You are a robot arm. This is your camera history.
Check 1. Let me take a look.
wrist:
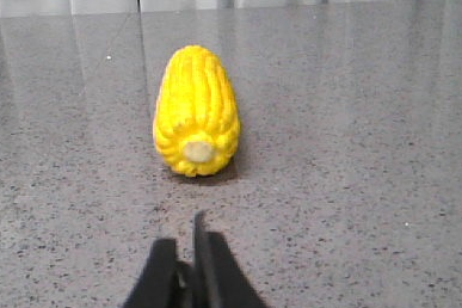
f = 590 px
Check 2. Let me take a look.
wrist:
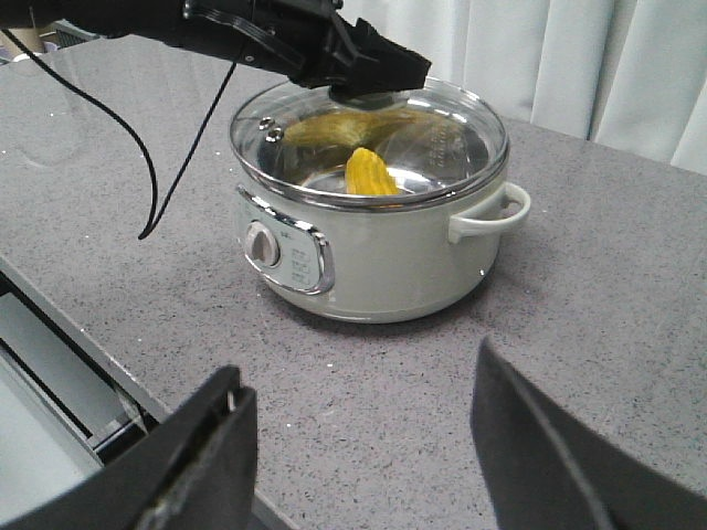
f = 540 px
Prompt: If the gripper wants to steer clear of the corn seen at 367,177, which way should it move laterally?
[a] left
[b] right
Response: [a] left

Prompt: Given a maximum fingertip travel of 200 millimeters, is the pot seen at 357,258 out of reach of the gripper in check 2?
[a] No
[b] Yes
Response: [b] Yes

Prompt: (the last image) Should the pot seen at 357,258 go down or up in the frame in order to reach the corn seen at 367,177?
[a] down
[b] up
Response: [b] up

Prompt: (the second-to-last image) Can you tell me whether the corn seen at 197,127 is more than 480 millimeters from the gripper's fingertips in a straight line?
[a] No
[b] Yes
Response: [a] No

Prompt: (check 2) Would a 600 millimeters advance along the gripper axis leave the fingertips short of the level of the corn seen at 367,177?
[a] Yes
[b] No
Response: [b] No

